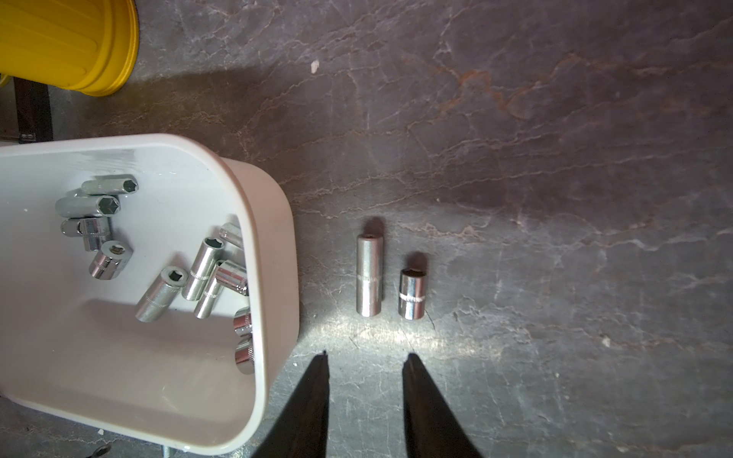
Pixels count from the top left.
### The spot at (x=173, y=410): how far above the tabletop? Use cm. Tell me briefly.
Its height is 5.1 cm.

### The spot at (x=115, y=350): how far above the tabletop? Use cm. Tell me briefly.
It's 1.5 cm up.

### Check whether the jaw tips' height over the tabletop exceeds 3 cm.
Yes.

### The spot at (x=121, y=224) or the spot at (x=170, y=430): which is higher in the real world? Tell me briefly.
It's the spot at (x=170, y=430).

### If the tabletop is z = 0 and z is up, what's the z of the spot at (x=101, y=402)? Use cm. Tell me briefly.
It's 5.6 cm up.

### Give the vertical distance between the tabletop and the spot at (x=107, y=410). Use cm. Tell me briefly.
It's 6.0 cm up.

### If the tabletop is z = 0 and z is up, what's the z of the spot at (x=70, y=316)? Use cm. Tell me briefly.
Its height is 1.6 cm.

